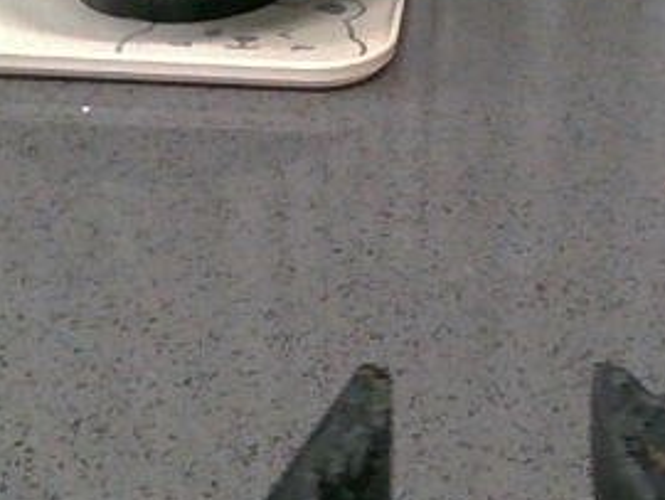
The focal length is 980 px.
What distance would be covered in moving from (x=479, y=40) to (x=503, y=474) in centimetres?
26.3

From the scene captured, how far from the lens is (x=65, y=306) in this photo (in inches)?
11.57

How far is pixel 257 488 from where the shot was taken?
23.4 centimetres

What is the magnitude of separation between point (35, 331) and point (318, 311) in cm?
8.0

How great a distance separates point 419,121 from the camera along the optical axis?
384mm

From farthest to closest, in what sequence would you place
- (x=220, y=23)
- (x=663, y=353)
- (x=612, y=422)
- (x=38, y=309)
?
(x=220, y=23)
(x=38, y=309)
(x=663, y=353)
(x=612, y=422)

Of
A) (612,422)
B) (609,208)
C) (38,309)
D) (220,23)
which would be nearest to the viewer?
(612,422)

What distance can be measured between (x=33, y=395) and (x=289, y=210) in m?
0.107

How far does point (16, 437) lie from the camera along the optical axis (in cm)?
25.1

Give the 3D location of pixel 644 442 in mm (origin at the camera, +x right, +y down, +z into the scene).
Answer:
(27, 16, 84)

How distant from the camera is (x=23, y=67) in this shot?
41.9cm

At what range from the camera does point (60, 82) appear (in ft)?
1.374

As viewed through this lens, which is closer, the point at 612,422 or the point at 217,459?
the point at 612,422

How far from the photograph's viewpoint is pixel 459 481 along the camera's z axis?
0.233 meters

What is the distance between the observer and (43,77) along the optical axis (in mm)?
424

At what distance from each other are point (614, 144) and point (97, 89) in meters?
0.213

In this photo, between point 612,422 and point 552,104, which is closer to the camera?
point 612,422

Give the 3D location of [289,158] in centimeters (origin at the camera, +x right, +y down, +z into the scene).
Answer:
(-1.6, -3.4, 36.2)

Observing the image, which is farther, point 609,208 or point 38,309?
point 609,208

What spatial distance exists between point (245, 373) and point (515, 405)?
0.072 meters

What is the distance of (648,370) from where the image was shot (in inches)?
10.39

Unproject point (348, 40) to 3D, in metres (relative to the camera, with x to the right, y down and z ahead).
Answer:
(0.008, -0.096, 0.445)

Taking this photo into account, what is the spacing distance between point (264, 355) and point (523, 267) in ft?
0.284
